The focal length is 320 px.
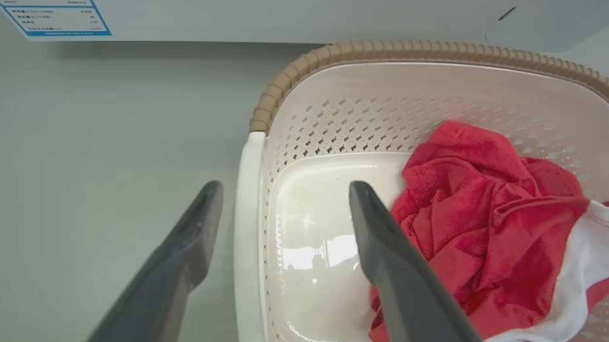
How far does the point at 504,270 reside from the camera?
20.9 centimetres

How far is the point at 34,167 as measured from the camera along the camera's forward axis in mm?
281

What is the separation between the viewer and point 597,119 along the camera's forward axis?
23.2 centimetres

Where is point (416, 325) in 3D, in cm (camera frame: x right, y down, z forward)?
(2.3, 3.2, 6.6)

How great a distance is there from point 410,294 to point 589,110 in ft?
0.820

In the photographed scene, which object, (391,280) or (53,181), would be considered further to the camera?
(53,181)

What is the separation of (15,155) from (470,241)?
40.1cm

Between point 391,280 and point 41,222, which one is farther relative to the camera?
point 41,222

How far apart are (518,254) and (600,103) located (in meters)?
0.123

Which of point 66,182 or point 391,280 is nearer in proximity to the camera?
point 391,280

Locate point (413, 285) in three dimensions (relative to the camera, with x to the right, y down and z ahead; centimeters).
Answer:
(2.4, 2.6, 7.2)

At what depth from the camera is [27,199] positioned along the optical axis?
270mm

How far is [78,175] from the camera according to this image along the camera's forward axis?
286 mm

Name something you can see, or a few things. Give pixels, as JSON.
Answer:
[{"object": "basket", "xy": [453, 51]}, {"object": "handle", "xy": [246, 225]}]

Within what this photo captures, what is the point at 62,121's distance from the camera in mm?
298

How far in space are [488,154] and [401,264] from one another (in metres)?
0.216

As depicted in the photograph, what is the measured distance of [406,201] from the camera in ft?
0.903

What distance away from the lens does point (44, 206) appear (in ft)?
0.887
